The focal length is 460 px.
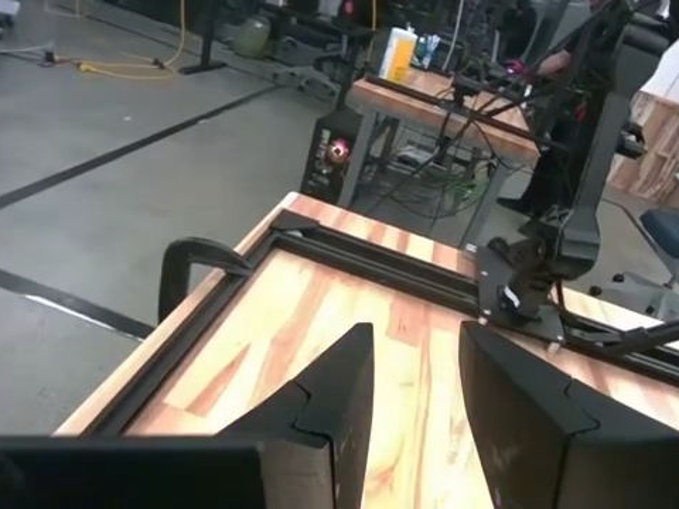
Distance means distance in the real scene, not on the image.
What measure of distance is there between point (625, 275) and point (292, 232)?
2.715 meters

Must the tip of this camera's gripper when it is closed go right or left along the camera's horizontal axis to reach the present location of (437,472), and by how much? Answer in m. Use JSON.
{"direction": "right", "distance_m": 0.070}

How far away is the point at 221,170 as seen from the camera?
2.702m

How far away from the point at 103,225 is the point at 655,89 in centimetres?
468.8

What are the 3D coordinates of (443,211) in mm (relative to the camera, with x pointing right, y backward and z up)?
(596, -2583, 245)

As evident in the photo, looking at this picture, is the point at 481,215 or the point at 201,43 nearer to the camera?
the point at 481,215

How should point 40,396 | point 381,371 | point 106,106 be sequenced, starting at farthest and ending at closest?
1. point 106,106
2. point 40,396
3. point 381,371

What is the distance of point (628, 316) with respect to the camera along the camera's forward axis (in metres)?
0.745

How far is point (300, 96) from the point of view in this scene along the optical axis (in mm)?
4407

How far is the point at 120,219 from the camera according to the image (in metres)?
2.070

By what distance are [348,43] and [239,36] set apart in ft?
4.583

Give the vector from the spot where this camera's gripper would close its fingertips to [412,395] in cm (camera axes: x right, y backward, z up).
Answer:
(5.9, -37.5, -13.0)

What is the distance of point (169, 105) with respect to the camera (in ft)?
11.014

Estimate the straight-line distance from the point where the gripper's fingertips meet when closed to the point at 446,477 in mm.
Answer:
359

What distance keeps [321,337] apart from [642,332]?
0.441 m

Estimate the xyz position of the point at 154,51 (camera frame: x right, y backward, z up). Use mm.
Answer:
(-1648, -4268, 1823)

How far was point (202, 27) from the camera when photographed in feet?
14.353

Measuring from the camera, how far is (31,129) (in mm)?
2545

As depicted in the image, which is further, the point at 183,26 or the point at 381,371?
the point at 183,26

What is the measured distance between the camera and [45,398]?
1301 millimetres

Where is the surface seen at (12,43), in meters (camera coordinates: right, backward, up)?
(-2.316, -3.458, 1.502)

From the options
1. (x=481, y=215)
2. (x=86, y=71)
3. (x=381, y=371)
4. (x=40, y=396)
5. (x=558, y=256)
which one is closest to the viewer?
(x=381, y=371)

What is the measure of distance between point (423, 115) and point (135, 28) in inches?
158.99

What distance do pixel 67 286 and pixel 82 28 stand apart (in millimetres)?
3533

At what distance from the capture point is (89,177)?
230.3 cm

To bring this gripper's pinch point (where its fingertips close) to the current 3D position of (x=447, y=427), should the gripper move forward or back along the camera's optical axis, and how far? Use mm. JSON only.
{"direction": "forward", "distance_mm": 348}

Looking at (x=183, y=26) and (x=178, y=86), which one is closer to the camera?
(x=178, y=86)
